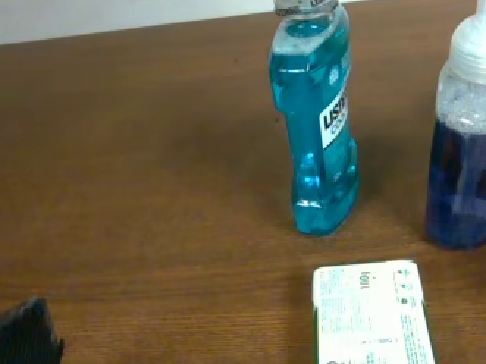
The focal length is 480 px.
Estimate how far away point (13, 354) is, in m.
0.081
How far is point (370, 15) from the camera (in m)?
0.559
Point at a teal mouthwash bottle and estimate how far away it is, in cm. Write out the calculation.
Pixel: (309, 63)
Opposite edges: (271, 87), (345, 83)
Apparent span = √((345 - 271)² + (87 - 83)²) = 74 px
Physical span ≈ 4.0 cm
Distance from the camera = focal length · physical span / apparent span = 480 · 4.0 / 74 = 25.9 cm
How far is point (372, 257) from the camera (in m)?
0.296
